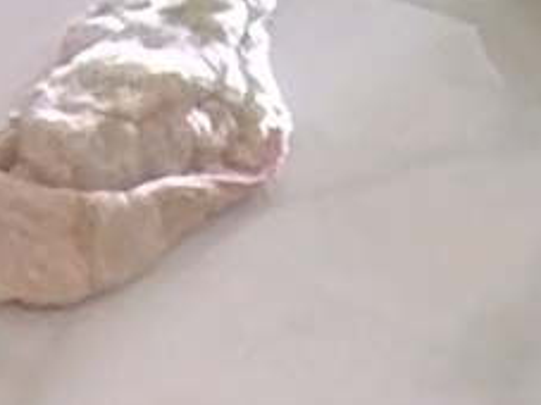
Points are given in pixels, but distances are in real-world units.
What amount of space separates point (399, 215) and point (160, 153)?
85 mm

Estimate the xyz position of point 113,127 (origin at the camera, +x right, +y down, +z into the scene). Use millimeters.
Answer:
(-53, -25, 461)

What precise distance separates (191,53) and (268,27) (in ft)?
0.251

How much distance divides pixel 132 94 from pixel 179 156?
2.8cm

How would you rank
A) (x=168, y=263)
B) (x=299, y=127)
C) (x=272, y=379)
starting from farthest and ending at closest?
(x=299, y=127) > (x=168, y=263) > (x=272, y=379)

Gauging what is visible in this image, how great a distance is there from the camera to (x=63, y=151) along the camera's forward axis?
45.1 cm

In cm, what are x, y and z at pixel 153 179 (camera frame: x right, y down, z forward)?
(-4.0, -0.8, 46.5)

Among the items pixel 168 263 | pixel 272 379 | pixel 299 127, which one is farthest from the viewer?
pixel 299 127

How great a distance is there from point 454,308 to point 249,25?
153mm

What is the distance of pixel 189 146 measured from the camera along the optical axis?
486 millimetres

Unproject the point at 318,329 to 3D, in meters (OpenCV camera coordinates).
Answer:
(0.015, 0.040, 0.438)

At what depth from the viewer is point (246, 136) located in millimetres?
505

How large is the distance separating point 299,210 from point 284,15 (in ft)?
0.457

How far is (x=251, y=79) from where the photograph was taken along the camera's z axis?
1.700ft

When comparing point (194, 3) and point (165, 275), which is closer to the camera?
point (165, 275)

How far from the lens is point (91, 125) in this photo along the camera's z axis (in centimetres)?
45.8

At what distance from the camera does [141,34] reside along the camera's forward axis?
0.508 m

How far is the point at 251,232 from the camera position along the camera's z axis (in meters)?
0.472

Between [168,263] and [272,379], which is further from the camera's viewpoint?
[168,263]

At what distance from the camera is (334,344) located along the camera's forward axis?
1.424 feet

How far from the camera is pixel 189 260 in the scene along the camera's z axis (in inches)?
18.21

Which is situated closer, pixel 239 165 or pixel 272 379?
pixel 272 379

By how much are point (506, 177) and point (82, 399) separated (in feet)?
0.594
